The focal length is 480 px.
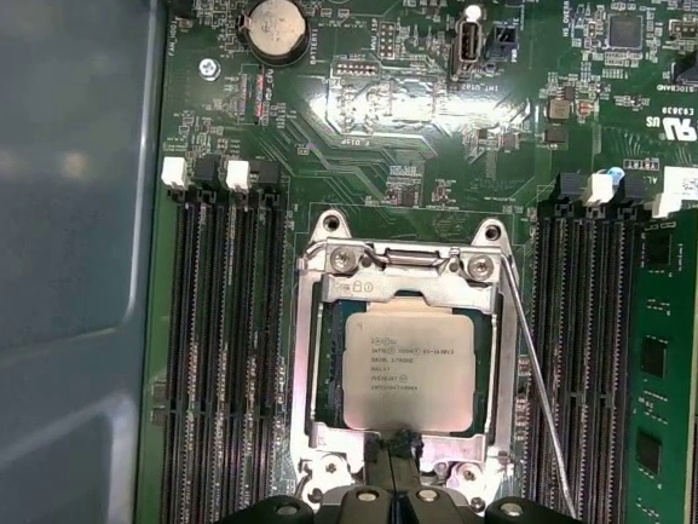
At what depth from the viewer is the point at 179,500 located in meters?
0.17

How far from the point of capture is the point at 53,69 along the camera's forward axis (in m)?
0.12

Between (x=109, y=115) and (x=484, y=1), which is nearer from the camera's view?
(x=109, y=115)

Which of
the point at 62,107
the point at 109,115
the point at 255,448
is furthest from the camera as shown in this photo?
the point at 255,448

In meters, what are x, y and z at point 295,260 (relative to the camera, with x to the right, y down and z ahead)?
(-0.018, 0.000, 0.168)

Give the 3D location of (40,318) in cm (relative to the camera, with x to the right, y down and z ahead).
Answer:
(-7.6, 1.4, 11.9)

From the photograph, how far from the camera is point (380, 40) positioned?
0.562ft

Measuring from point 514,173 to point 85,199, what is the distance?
0.452ft

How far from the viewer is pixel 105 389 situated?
0.15 meters

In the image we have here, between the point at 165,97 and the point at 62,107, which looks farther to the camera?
the point at 165,97

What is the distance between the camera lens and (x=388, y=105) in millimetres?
171

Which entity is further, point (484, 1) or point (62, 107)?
point (484, 1)

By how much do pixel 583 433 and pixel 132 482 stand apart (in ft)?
0.52

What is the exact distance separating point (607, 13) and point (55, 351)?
0.684ft

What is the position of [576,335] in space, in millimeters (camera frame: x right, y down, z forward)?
(79, 26, 163)

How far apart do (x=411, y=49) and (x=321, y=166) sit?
0.05 metres

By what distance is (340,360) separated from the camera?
16.4 centimetres

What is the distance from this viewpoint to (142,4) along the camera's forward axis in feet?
0.53

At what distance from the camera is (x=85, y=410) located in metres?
0.14

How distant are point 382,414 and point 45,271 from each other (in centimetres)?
10.7

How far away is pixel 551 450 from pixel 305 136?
0.459ft

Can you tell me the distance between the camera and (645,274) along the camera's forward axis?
0.513ft

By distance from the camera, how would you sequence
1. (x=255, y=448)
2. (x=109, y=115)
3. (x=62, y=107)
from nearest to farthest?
(x=62, y=107)
(x=109, y=115)
(x=255, y=448)
